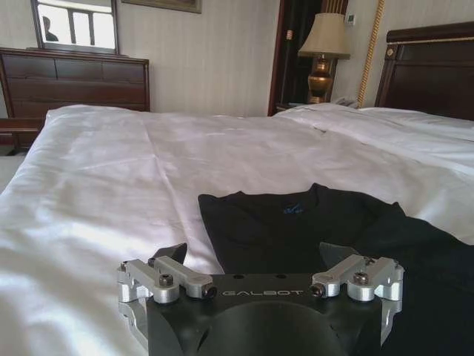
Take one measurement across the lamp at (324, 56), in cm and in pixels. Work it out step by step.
True size ≈ 58.3 cm
Edge pixels: (317, 14), (329, 87)
Apparent size = √((329 - 317)² + (87 - 14)²) = 74 px
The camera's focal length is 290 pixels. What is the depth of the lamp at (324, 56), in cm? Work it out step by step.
Depth = focal length · true size / apparent size = 290 · 58.3 / 74 = 228.5 cm
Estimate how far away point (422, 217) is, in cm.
56.5
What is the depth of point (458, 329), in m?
0.31
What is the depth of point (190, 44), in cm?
322.1
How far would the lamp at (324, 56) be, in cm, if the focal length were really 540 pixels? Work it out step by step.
Depth = focal length · true size / apparent size = 540 · 58.3 / 74 = 425.4 cm
